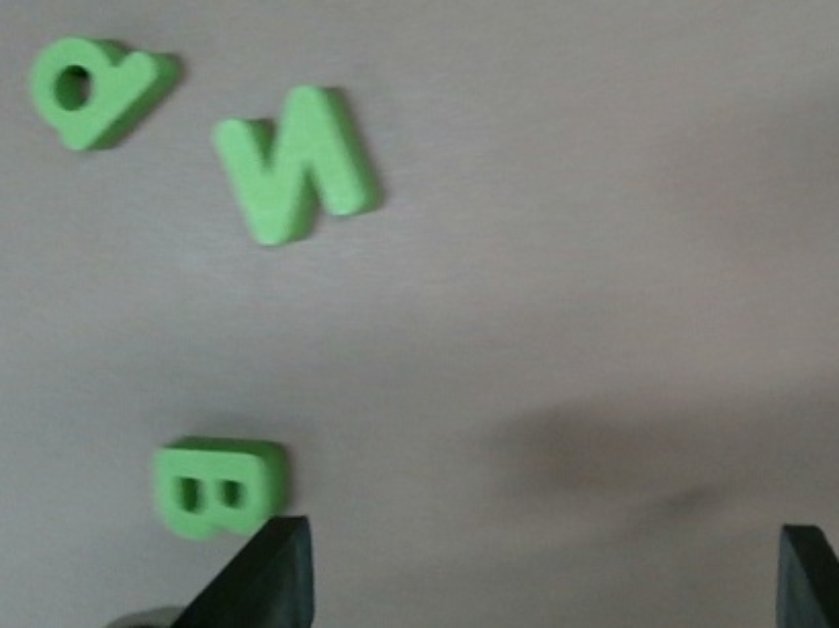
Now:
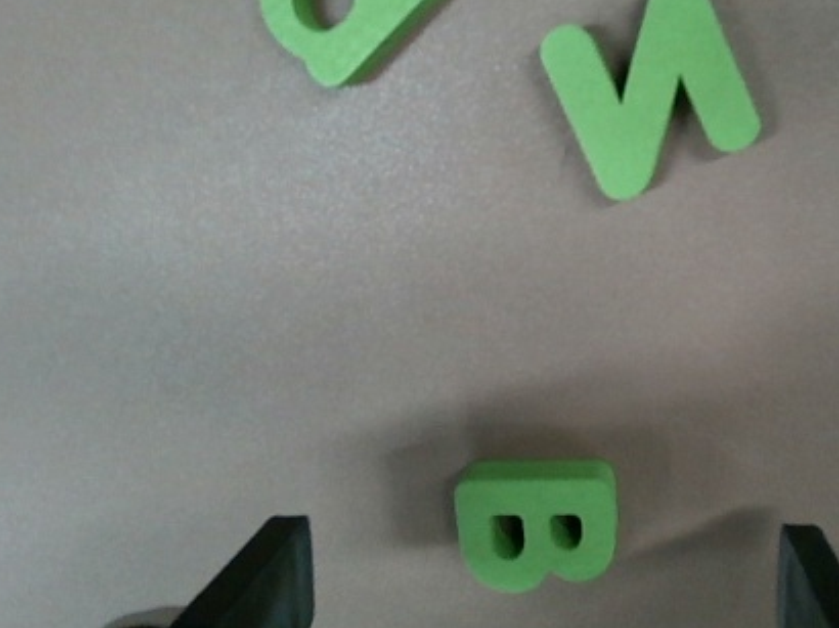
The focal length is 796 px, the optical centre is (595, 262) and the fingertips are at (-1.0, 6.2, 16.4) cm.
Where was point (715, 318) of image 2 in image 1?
[338, 337]
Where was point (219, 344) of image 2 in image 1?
out of view
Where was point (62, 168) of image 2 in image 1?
out of view
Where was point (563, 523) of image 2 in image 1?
[231, 488]
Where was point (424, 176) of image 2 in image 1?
[140, 219]
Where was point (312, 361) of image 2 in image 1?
[48, 354]
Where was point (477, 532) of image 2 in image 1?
[167, 489]
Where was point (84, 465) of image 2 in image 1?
out of view
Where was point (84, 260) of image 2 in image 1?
out of view
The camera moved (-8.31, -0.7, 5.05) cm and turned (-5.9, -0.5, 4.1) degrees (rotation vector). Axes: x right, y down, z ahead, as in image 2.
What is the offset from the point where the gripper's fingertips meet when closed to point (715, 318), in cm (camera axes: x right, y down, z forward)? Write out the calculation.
Match in image 1: (338, 337)
Lens distortion: small
Without the rotation = (338, 337) rotated by (5.9, 0.5, -4.1) degrees = (350, 273)
Shift in x = 350 - 715 = -365 px
Pixels from centre = 350 - 595 = -245 px
Depth = (focal length * move right - pixels from centre * move ahead) / shift = (796 * (-8.31) - (-245) * 5.05) / (-365) = (-6614.76 - (-1237.25)) / (-365) = -5377.51 / (-365) = 14.7 cm
Right of the camera = (x - centre x) * depth / focal length = (715 - 595) * 14.7 / 796 = 2.2 cm
Down from the camera = (y - centre y) * depth / focal length = (318 - 262) * 14.7 / 796 = 1.0 cm
From the fingertips = (right, down, depth) - fingertips = (2.2, 1.0, 14.7) - (-1.0, 6.2, 16.4) = (3.2, -5.2, -1.7) cm
Between the fingers? no
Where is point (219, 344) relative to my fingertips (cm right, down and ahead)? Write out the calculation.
Match in image 1: out of view, so can't triangulate
Estimated depth ~ 16.2 cm
Right of the camera = (x - centre x) * depth / focal length = (219 - 595) * 16.2 / 796 = -7.7 cm
Down from the camera = (y - centre y) * depth / focal length = (344 - 262) * 16.2 / 796 = 1.7 cm
From the fingertips = (right, down, depth) - fingertips = (-7.7, 1.7, 16.2) - (-1.0, 6.2, 16.4) = (-6.7, -4.5, -0.2) cm
Between the fingers? no
